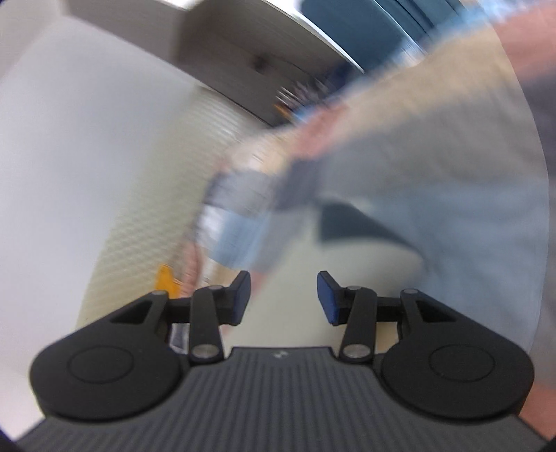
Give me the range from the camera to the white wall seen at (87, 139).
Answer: 44.9 inches
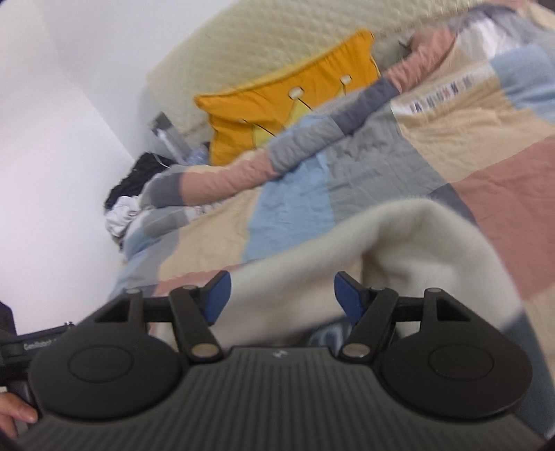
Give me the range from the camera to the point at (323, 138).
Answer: 21.9 inches
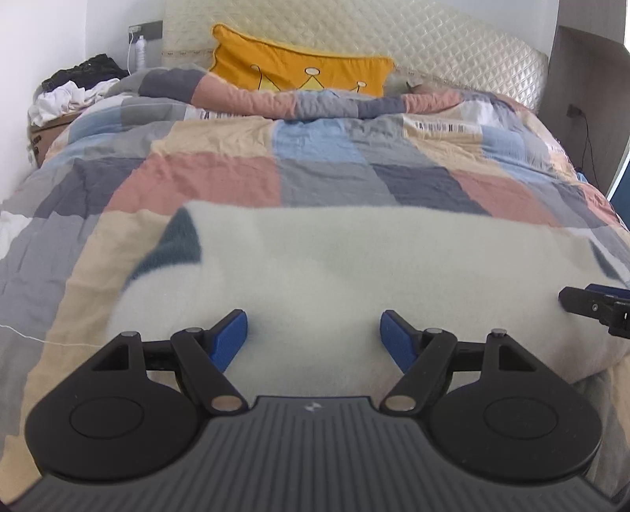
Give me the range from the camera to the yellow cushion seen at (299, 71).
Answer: 34.1 inches
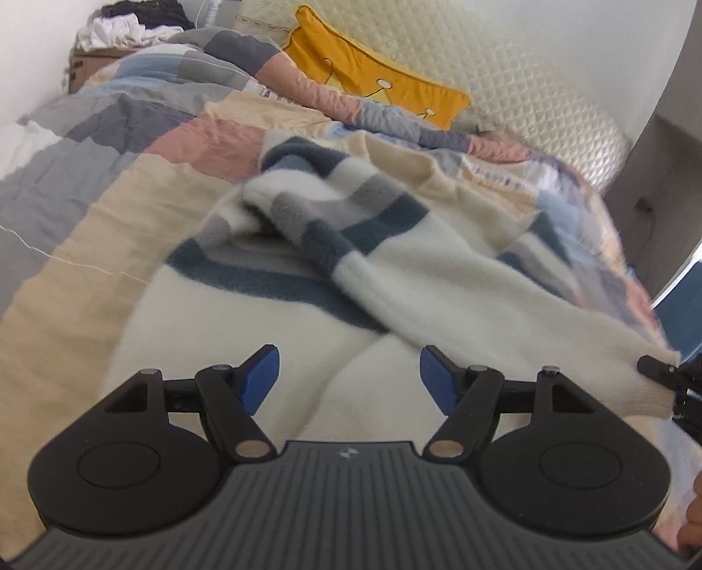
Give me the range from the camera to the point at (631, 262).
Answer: 55.5 inches
